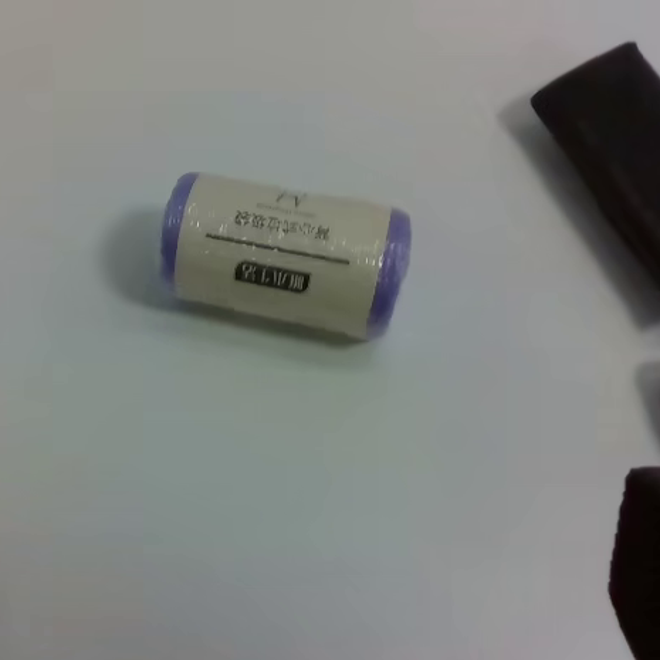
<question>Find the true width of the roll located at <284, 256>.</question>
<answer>Roughly 6.3 cm.</answer>
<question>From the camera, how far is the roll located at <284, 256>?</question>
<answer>The camera is 40.0 cm from the roll located at <284, 256>.</answer>
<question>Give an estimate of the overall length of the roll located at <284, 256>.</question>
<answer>Roughly 11.4 cm at its longest.</answer>
